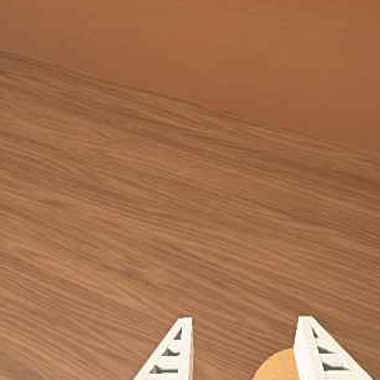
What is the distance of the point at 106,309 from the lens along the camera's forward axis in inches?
15.22

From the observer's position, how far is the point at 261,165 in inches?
18.61

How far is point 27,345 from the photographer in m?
0.37

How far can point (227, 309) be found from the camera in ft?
1.21

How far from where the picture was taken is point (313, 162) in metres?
0.47

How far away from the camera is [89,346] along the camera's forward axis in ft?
1.20

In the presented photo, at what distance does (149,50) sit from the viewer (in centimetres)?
79.3

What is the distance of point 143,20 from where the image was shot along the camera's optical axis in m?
0.74

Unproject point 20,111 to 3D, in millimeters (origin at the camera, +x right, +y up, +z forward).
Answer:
(-244, 112, 583)

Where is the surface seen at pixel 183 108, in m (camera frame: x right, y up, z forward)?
(-0.007, 0.113, 0.549)

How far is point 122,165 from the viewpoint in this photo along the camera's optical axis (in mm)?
499

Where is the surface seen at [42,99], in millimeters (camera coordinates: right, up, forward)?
(-217, 130, 593)
